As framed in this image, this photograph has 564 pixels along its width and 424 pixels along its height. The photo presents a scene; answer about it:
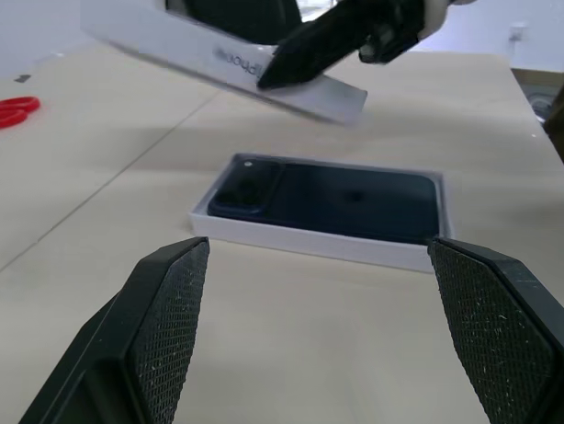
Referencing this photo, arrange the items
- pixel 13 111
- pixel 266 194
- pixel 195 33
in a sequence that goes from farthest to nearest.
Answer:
pixel 13 111 → pixel 266 194 → pixel 195 33

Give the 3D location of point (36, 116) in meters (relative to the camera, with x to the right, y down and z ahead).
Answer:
(-0.316, -0.123, 0.465)

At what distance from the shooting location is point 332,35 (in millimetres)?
208

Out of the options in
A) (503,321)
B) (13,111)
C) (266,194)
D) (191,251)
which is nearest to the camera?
(503,321)

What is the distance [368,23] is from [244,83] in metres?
0.080

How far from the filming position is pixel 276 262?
238mm

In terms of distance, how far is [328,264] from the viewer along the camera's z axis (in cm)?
23.5

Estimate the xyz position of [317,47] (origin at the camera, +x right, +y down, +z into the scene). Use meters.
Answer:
(0.020, -0.095, 0.210)

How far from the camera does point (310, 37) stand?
8.19 inches

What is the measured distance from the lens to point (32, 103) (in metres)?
0.473

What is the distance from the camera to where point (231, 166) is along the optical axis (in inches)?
11.67

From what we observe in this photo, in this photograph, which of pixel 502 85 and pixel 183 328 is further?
pixel 502 85

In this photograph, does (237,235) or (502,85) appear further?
(502,85)

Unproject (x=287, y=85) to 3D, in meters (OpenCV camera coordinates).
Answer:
(0.004, -0.078, 0.225)

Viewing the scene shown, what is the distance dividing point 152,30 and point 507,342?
0.212 m

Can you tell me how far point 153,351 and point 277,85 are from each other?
0.617 feet

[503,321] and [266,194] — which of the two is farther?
[266,194]

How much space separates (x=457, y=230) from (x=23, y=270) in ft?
0.986

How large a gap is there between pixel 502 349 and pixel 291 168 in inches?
9.15

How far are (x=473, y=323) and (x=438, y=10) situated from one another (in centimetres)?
19.7

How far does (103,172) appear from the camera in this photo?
1.110 feet

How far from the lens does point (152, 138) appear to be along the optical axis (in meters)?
0.389

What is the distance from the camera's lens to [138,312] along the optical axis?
0.063m
